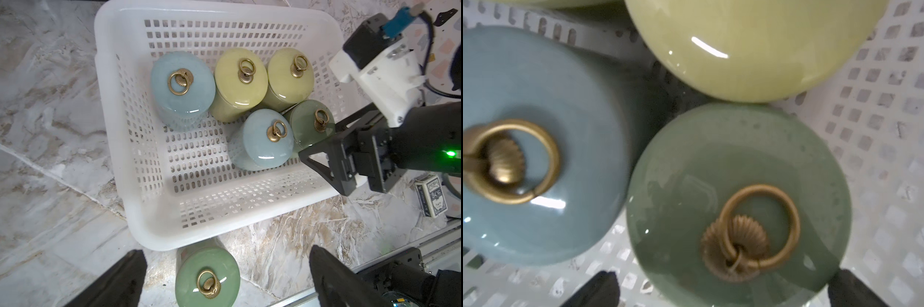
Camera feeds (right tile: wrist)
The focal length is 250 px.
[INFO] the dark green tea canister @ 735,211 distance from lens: 2.9in.
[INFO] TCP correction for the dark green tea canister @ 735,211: 0.1in right, then 1.5in up.
